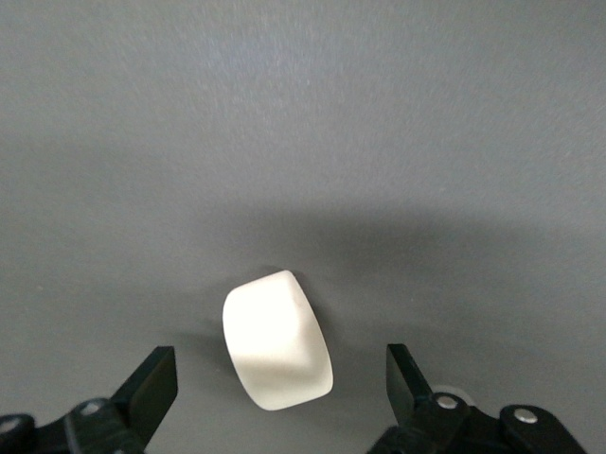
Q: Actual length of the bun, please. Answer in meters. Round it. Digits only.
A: 0.06
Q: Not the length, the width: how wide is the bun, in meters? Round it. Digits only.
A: 0.04
